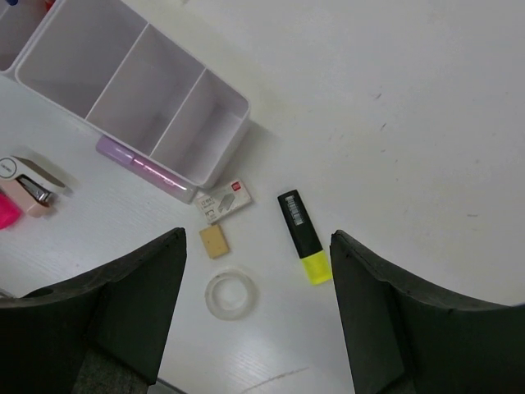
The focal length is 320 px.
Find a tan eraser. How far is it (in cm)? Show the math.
Position in the image: (215, 241)
Edges: (208, 227), (220, 256)
Size in the image = sqrt((220 - 208)^2 + (256 - 227)^2) = 31 px
Actual size: about 3.4 cm
Distance from the camera = focal length * actual size / size in the image = 320 * 3.4 / 31 = 35.1 cm
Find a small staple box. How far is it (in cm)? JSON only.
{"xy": [223, 202], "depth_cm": 34.7}
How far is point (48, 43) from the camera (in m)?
0.236
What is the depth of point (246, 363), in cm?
35.3
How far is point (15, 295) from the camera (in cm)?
34.5
